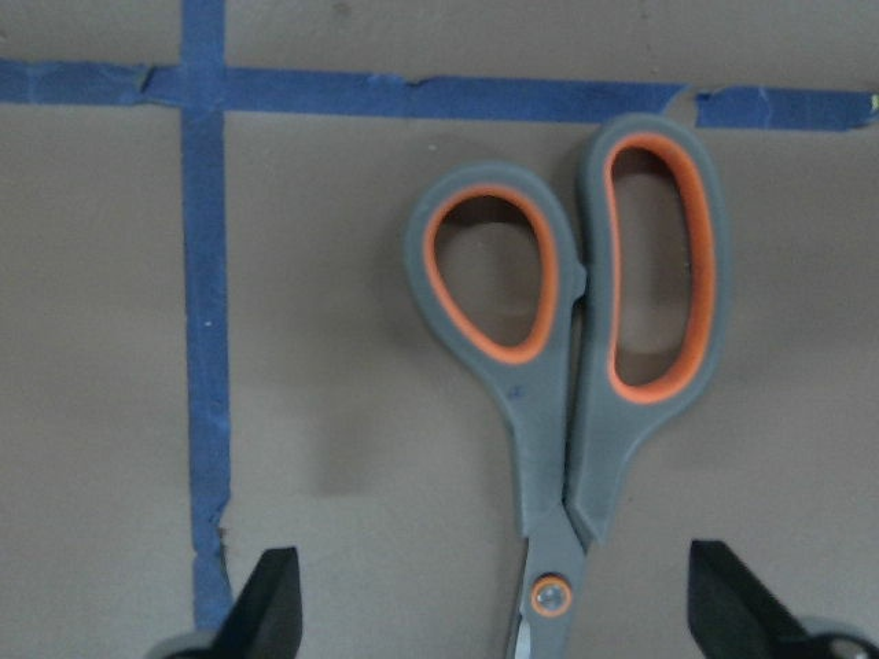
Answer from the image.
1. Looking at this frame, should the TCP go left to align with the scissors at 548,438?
no
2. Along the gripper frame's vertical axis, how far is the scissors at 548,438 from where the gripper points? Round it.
According to the wrist camera, the scissors at 548,438 sits relative to the claw's center line at 0.03 m up.
